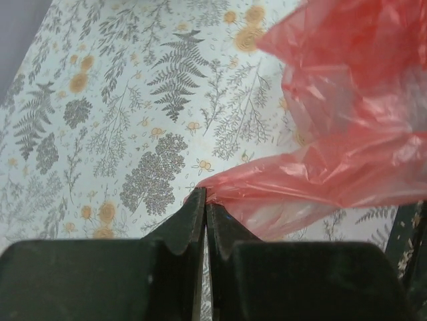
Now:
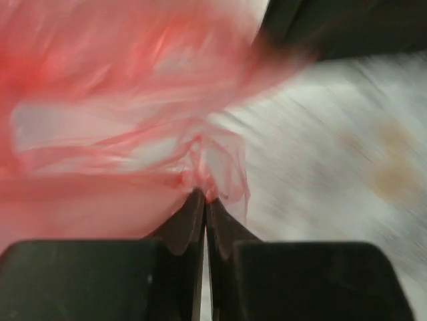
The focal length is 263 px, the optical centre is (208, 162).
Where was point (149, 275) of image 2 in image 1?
on the gripper
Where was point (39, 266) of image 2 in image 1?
on the gripper
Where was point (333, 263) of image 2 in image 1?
on the gripper
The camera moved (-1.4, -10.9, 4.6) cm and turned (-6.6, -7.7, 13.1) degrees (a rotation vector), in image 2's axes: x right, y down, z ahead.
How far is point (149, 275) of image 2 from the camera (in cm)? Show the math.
In image 1: it moves with the camera, so can't triangulate
Depth ≈ 3.3 cm
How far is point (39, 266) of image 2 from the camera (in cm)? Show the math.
In image 1: it moves with the camera, so can't triangulate
Depth ≈ 3.2 cm
